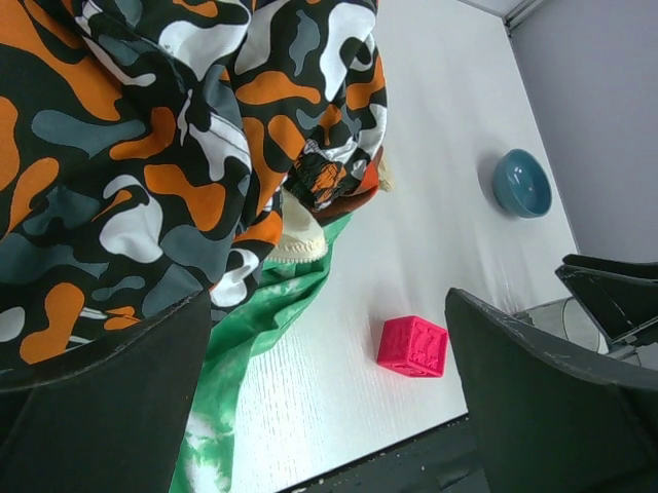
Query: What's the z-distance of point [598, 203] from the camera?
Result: 77.9 cm
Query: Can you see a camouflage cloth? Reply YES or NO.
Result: YES
